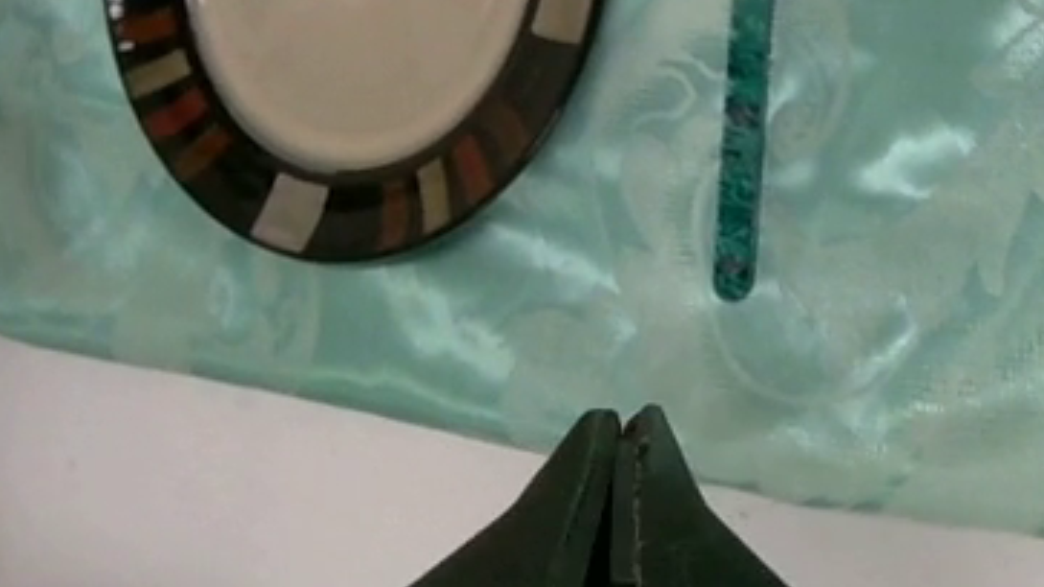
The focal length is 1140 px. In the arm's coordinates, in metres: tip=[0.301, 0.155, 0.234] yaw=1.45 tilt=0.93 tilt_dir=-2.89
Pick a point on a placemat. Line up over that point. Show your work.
Placemat: pixel (993, 323)
Going straight down, the gripper lands at: (951, 327)
Gap right in the image ≈ 0.012 m
Gap up in the image ≈ 0.001 m
Image right, in the arm's axes = (cos(yaw), sin(yaw)) = (cos(1.45), sin(1.45)) = (0.121, 0.993)
Image up, in the arm's axes = (-sin(yaw), cos(yaw)) = (-0.993, 0.121)
Move = gap right × image right + gap up × image up = 0.012 × (0.121, 0.993) + 0.001 × (-0.993, 0.121) = (0.000, 0.012) m
Goal = tip + move = (0.301, 0.155) + (0.000, 0.012) = (0.301, 0.167) m
Distance to move = √(0.000² + 0.012²) = 0.012 m
Already lined up (within 0.02 m)? 0.012 < 0.02, so yes
